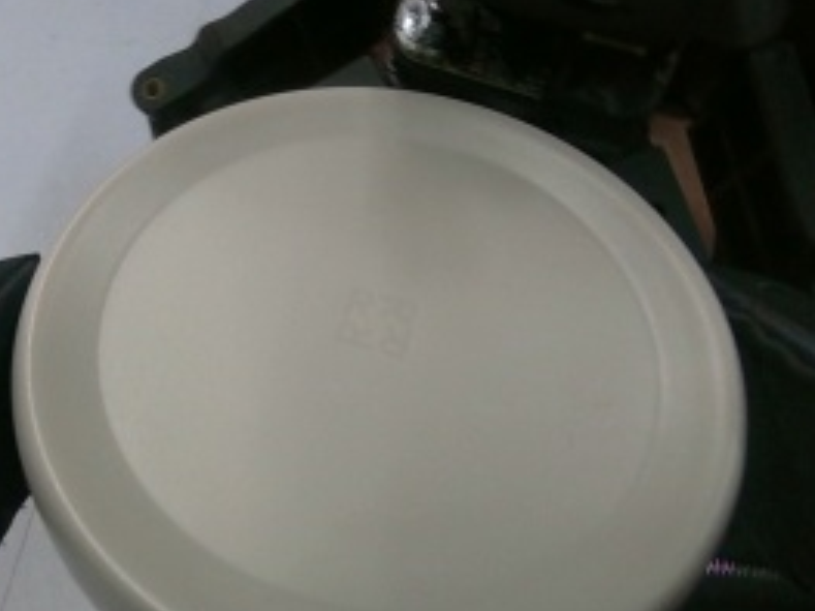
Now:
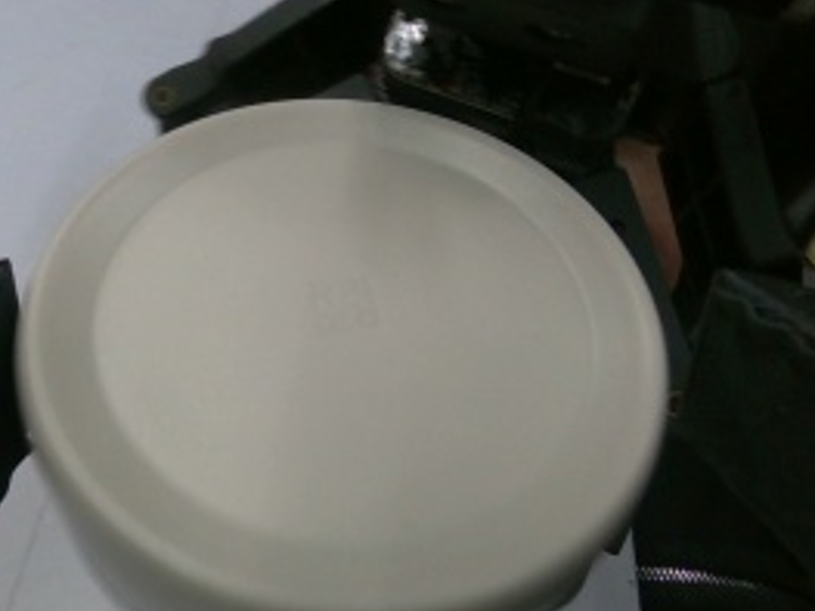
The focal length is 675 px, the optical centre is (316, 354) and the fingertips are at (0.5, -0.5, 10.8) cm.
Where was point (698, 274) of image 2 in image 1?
[736, 253]
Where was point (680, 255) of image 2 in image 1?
[714, 233]
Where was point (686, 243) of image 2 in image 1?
[722, 221]
